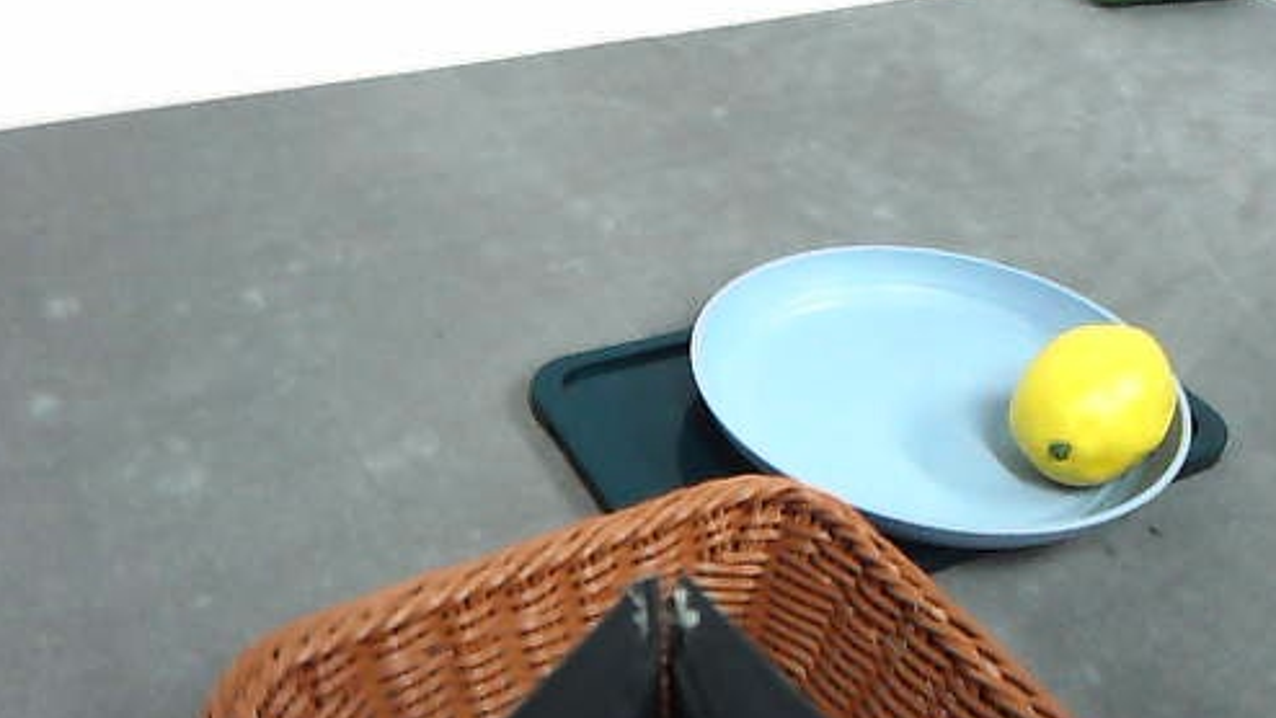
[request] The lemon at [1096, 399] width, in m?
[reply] 0.067m
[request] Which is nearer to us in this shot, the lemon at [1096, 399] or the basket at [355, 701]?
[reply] the basket
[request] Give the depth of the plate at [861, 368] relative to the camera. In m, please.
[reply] 0.531m
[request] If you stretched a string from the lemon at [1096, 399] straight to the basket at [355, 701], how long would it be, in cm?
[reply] 29.0cm
